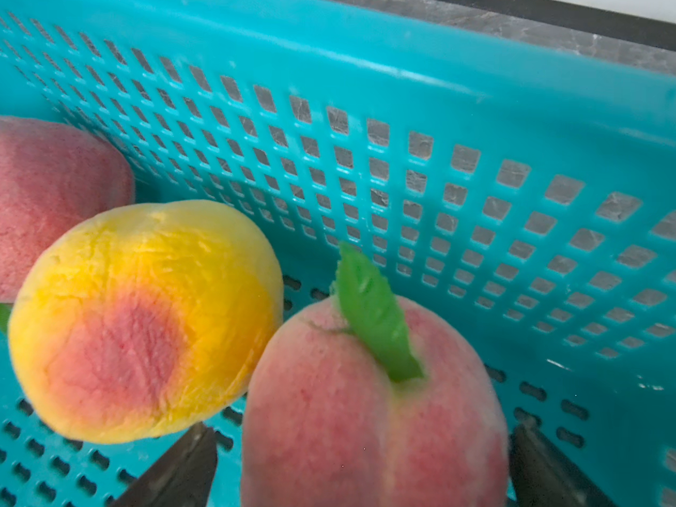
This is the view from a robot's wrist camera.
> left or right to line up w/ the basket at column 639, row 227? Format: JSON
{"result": "right"}
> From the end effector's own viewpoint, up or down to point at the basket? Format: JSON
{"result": "up"}
